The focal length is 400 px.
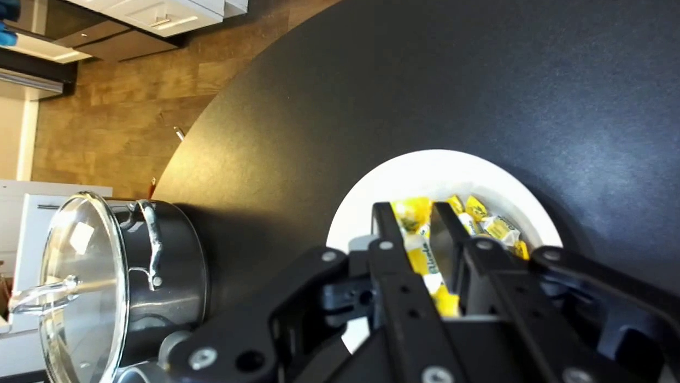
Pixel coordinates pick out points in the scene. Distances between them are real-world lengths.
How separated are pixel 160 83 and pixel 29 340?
52.62 inches

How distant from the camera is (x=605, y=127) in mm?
264

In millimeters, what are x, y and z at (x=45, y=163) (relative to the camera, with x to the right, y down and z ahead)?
(-2199, -210, 3006)

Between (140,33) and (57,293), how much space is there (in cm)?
169.1

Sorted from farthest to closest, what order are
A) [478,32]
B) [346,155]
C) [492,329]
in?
[346,155] > [478,32] > [492,329]

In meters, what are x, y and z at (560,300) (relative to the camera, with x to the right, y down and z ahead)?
(0.065, 0.032, 0.118)

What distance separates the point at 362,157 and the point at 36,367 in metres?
1.24

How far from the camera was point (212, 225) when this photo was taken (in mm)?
522

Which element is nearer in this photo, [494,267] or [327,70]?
[494,267]

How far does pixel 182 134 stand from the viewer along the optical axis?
6.262ft

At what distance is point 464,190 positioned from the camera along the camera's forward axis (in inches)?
11.40

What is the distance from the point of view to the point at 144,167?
83.39 inches

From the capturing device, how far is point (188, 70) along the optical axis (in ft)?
6.31

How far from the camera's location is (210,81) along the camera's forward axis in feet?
5.91

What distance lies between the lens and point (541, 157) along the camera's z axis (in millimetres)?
287

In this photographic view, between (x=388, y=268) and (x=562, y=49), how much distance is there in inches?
10.06

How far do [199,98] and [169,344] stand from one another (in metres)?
1.62

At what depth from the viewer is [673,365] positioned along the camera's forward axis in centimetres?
8.8

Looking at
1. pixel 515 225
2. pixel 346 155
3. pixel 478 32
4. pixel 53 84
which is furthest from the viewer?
pixel 53 84

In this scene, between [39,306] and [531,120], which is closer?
[531,120]

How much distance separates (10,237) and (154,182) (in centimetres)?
62.0

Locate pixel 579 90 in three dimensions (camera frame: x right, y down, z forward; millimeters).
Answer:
(165, -69, 276)

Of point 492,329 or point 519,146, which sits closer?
point 492,329
